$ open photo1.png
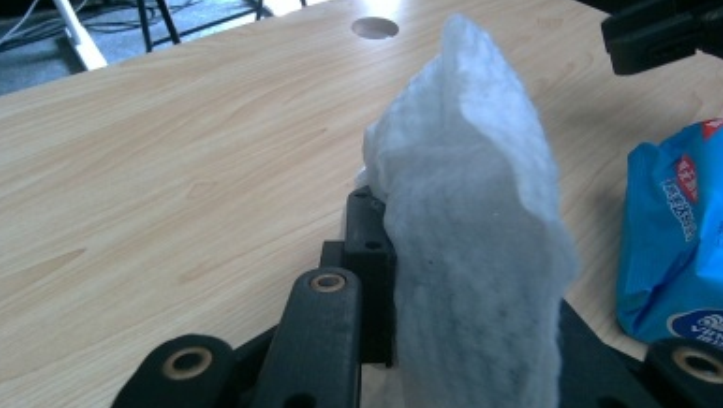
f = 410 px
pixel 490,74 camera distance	7.5 cm
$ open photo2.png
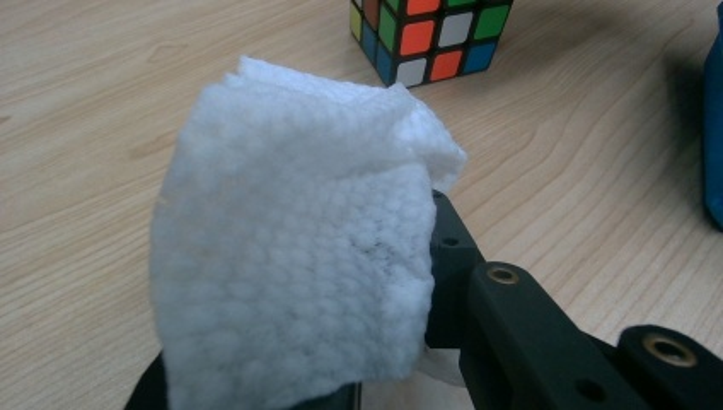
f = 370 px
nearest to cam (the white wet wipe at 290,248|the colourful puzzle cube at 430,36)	The white wet wipe
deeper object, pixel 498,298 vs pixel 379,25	Pixel 379,25
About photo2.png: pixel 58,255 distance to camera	12.9 cm
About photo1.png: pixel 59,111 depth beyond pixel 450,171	24.5 cm
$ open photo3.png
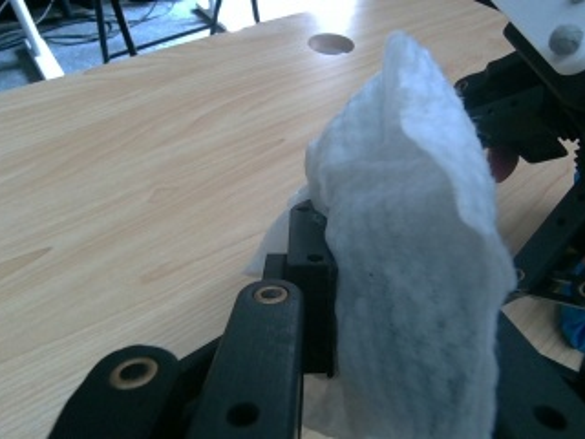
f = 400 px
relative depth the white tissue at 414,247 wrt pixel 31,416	-11.5 cm
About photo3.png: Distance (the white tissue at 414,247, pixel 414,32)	46.2 cm
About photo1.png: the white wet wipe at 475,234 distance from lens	6.4 cm
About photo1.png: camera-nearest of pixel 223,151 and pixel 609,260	Pixel 609,260
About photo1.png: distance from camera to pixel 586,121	33.2 cm
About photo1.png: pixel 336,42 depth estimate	40.1 cm
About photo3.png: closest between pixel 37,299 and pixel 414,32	Pixel 37,299
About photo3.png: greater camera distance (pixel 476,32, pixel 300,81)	Pixel 476,32
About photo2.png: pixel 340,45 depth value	19.8 cm
